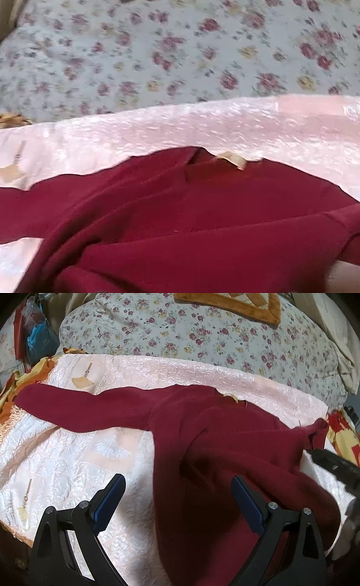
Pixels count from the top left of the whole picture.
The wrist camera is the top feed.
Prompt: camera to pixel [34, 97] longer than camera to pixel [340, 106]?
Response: yes

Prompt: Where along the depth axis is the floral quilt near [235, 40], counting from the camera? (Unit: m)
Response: approximately 0.428m

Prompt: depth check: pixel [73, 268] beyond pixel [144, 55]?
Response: no

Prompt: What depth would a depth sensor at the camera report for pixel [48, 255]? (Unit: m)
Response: approximately 0.257m

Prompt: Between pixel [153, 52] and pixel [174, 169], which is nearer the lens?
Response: pixel [174, 169]

